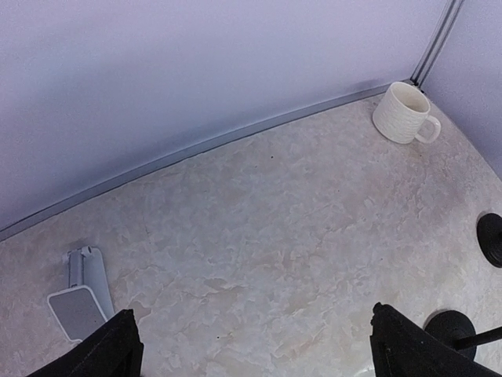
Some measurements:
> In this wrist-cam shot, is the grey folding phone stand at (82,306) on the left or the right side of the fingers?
Left.
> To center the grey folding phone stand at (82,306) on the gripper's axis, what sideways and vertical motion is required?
Left by 0.19 m and down by 0.15 m.
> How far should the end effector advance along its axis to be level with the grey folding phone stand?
0.11 m.
